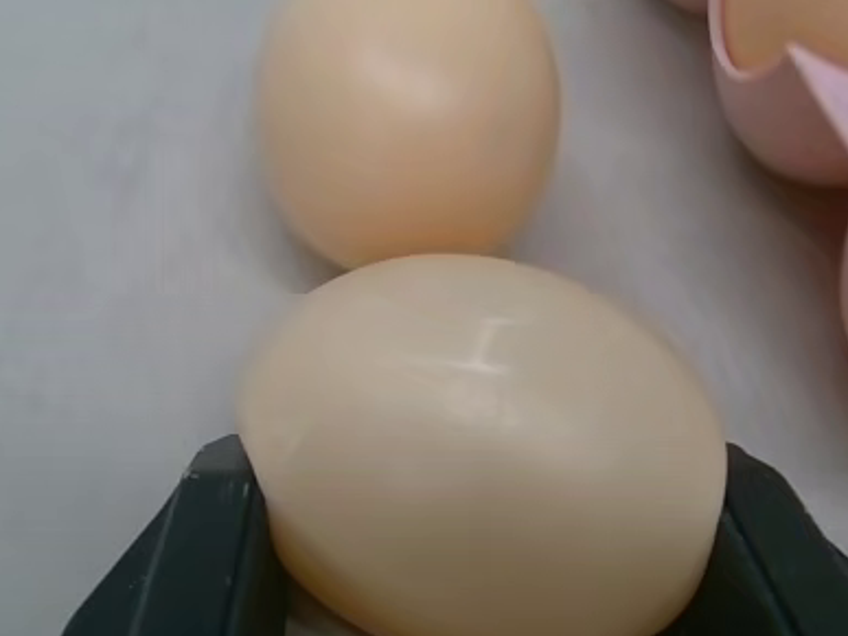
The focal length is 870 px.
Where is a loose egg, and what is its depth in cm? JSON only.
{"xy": [483, 448], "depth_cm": 7.3}
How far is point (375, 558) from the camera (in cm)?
7.7
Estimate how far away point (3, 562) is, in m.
0.092
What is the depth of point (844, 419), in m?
0.116
